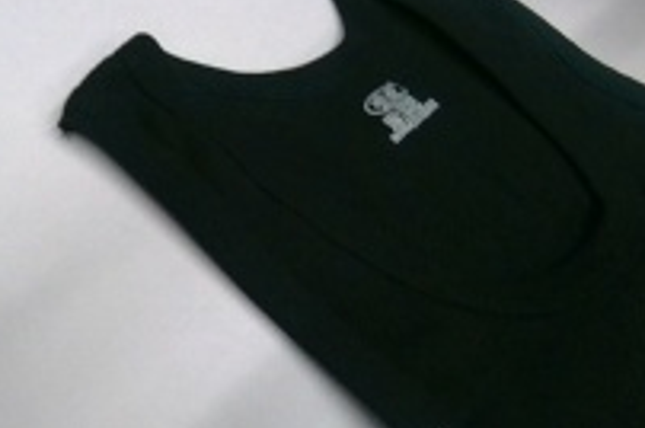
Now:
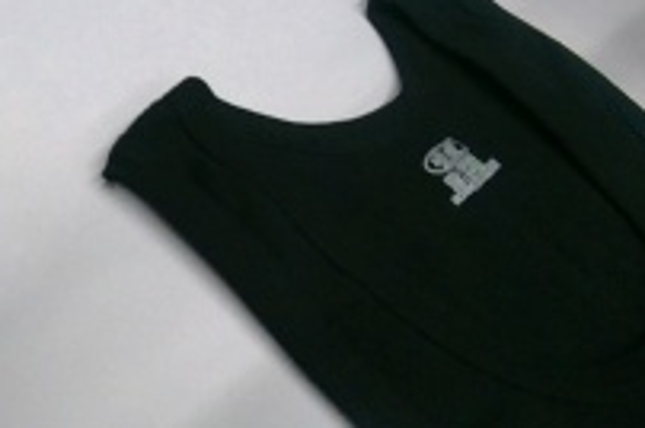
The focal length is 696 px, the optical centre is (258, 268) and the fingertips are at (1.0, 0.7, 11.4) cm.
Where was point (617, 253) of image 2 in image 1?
[548, 181]
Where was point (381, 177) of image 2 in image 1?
[323, 119]
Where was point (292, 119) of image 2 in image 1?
[239, 70]
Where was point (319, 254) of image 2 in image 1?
[262, 191]
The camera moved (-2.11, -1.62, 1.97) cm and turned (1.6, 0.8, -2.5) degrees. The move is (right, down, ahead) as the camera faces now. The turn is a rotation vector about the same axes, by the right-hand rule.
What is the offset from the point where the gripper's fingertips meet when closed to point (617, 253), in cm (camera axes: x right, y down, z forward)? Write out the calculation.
Same point in image 1: (548, 181)
Lens distortion: small
Corrected for the turn = (548, 181) rotated by (-1.6, -0.8, 2.5) degrees = (539, 214)
Parallax in x = 539 - 617 = -78 px
Pixels from centre = 539 - 258 = 281 px
Depth = (focal length * move right - pixels from centre * move ahead) / parallax = (696 * (-2.11) - 281 * 1.97) / (-78) = (-1468.56 - 553.57) / (-78) = -2022.13 / (-78) = 25.9 cm
Right of the camera = (x - centre x) * depth / focal length = (617 - 258) * 25.9 / 696 = 13.4 cm
Down from the camera = (y - centre y) * depth / focal length = (253 - 268) * 25.9 / 696 = -0.6 cm
From the fingertips = (right, down, depth) - fingertips = (13.4, -0.6, 25.9) - (1.0, 0.7, 11.4) = (12.4, -1.3, 14.5) cm
Between the fingers? no
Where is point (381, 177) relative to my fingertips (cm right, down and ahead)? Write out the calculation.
Same point in image 1: (323, 119)
Lens distortion: small
Corrected for the turn = (323, 119) rotated by (-1.6, -0.8, 2.5) degrees = (319, 142)
Parallax in x = 319 - 381 = -62 px
Pixels from centre = 319 - 258 = 61 px
Depth = (focal length * move right - pixels from centre * move ahead) / parallax = (696 * (-2.11) - 61 * 1.97) / (-62) = (-1468.56 - 120.17) / (-62) = -1588.73 / (-62) = 25.6 cm
Right of the camera = (x - centre x) * depth / focal length = (381 - 258) * 25.6 / 696 = 4.5 cm
Down from the camera = (y - centre y) * depth / focal length = (177 - 268) * 25.6 / 696 = -3.3 cm
From the fingertips = (right, down, depth) - fingertips = (4.5, -3.3, 25.6) - (1.0, 0.7, 11.4) = (3.5, -4.0, 14.2) cm
Between the fingers? no
